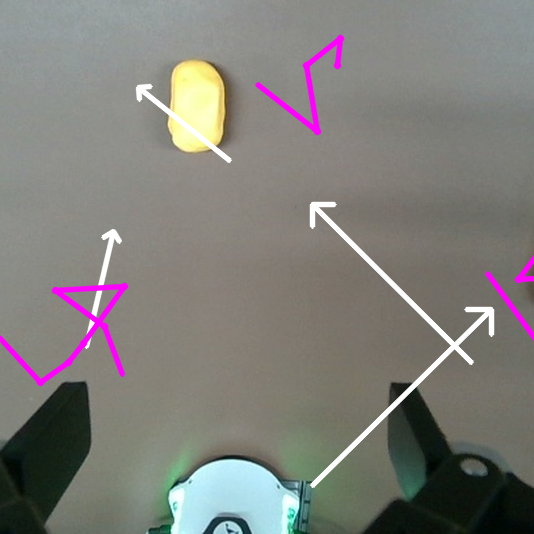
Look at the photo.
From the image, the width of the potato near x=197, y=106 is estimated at 2.3 inches.
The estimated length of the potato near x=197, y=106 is 3.6 inches.
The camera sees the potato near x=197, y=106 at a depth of 19.8 inches.
